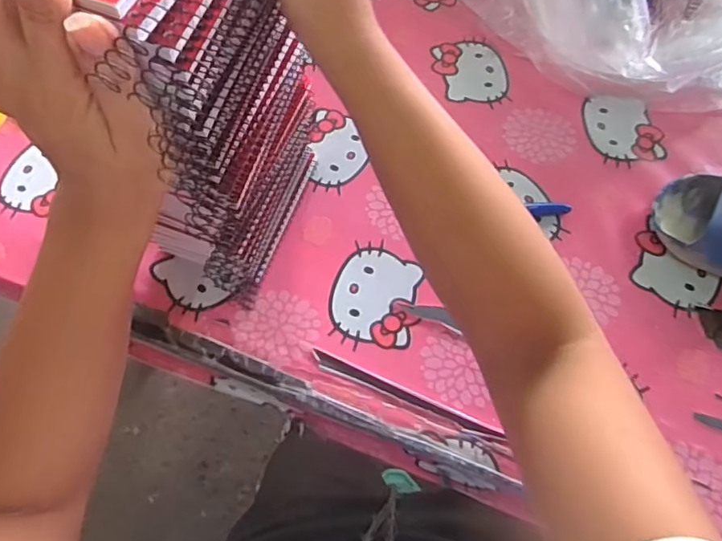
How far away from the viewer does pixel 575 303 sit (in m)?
0.273

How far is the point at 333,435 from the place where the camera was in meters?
0.478

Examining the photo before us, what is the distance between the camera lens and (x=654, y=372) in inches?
16.71

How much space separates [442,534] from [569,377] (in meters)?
0.353

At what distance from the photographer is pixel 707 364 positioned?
0.424m

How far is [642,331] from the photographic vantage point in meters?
0.434

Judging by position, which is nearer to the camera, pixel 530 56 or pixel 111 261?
pixel 111 261

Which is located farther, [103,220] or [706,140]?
[706,140]

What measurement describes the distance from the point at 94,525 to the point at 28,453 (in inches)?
38.07

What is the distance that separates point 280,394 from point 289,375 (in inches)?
0.68

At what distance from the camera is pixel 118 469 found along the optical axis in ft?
3.916

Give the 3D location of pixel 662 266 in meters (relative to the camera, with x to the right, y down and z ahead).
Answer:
(0.254, -0.005, 0.453)

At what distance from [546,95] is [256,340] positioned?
362 millimetres

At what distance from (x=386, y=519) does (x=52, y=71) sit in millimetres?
446

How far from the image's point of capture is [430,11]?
0.572 metres

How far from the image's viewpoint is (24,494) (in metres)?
0.323

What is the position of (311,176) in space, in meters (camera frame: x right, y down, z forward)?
(-0.044, -0.087, 0.493)

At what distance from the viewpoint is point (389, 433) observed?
1.351ft

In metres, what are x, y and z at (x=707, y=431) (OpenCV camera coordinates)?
(0.255, 0.117, 0.405)

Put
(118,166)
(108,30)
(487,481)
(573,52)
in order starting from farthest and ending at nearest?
(573,52)
(487,481)
(118,166)
(108,30)

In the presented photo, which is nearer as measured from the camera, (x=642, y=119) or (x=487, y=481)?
(x=487, y=481)

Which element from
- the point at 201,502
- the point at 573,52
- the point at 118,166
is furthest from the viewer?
the point at 201,502

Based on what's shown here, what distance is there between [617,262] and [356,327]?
0.227 metres
